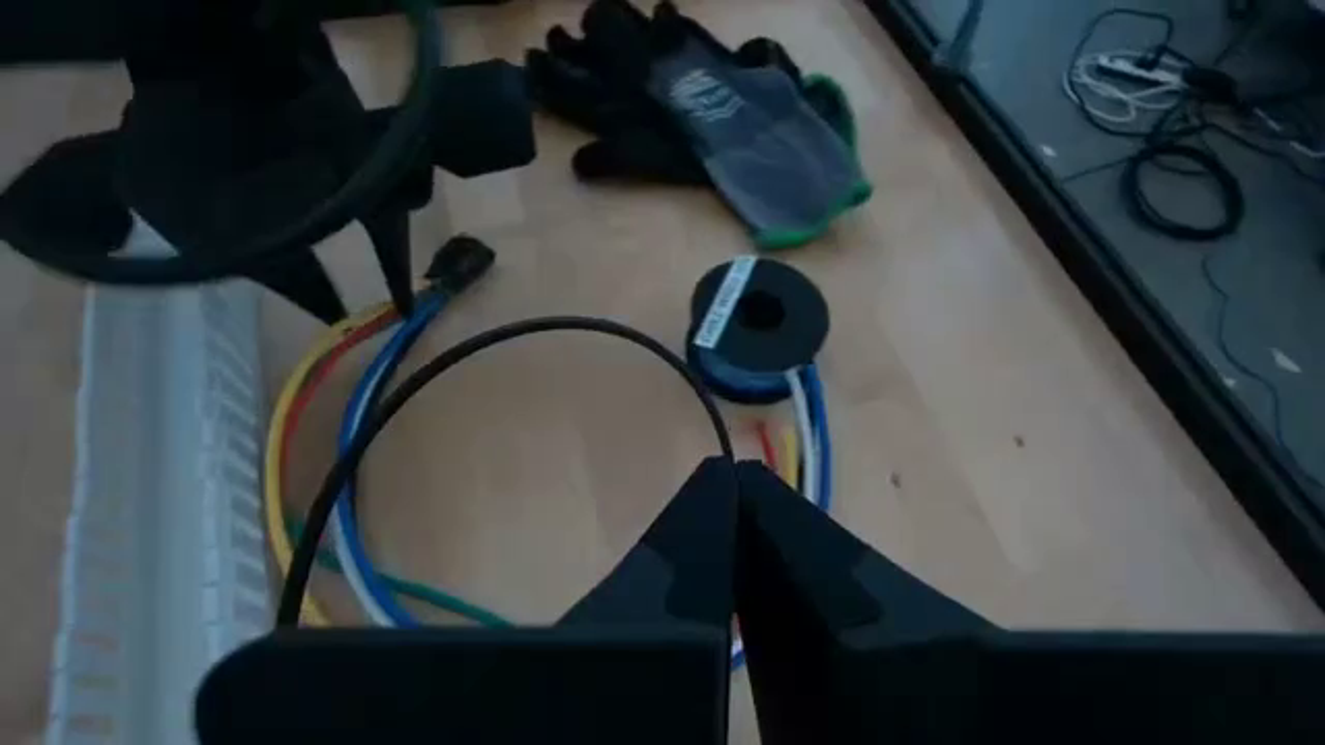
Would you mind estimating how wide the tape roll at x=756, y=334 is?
about 2.6 inches
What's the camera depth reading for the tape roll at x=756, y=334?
about 13.0 inches
